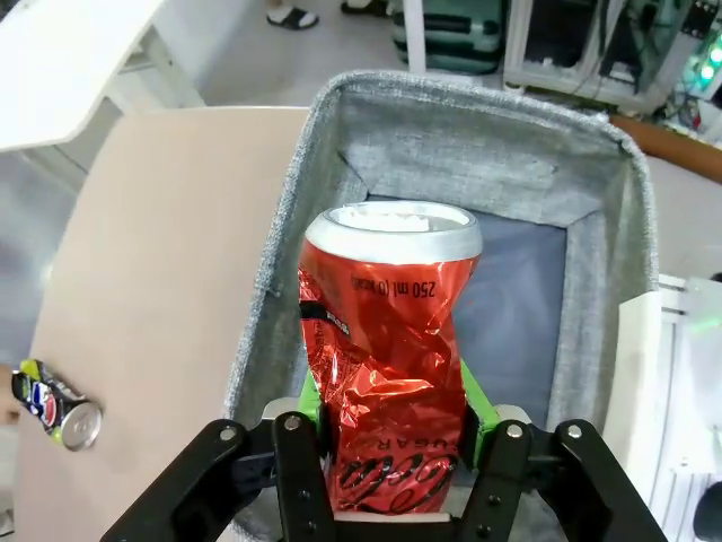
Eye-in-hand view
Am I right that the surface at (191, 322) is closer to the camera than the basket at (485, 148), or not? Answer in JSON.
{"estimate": false}
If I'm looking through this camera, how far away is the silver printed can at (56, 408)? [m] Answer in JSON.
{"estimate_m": 0.274}
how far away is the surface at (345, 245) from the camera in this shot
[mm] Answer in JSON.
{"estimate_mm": 105}
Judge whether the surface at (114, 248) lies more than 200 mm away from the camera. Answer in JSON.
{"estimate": true}
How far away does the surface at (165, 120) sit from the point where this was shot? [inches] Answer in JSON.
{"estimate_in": 16.0}
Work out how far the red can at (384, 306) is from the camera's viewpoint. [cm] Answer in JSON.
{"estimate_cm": 10.6}
